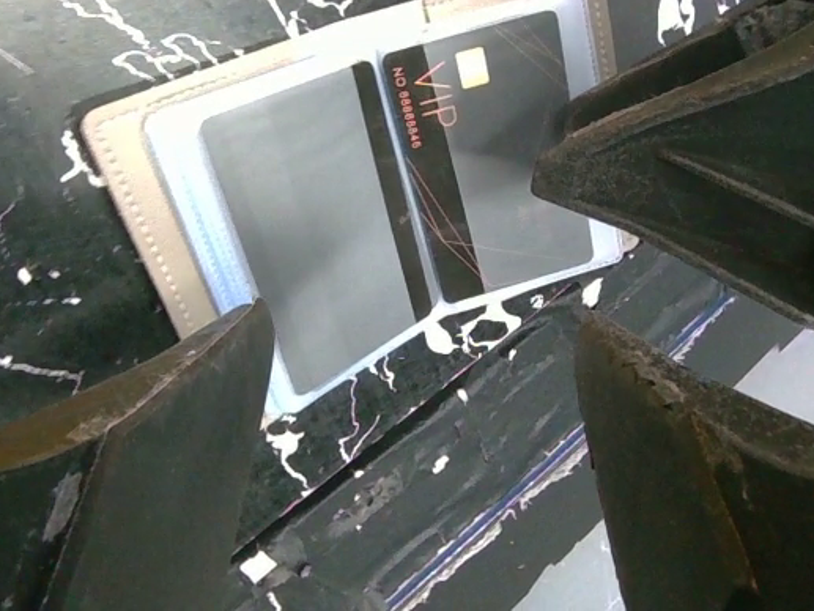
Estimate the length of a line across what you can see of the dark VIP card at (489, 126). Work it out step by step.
Real size ≈ 8.4 cm
Opposite edges: (466, 34), (527, 278)
Apparent size = √((527 - 466)² + (278 - 34)²) = 252 px
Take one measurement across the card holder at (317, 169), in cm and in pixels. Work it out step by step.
Real size ≈ 9.7 cm
Opposite edges: (333, 26), (436, 318)
Apparent size = √((436 - 333)² + (318 - 26)²) = 310 px
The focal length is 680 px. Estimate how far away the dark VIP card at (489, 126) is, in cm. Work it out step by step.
Distance = focal length · real size / apparent size = 680 · 8.4 / 252 = 22.7 cm
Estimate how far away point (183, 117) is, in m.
0.174
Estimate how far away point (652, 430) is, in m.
0.096
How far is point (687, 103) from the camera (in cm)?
15.0
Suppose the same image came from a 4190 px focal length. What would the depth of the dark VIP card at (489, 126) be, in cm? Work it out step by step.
Distance = focal length · real size / apparent size = 4190 · 8.4 / 252 = 139.7 cm
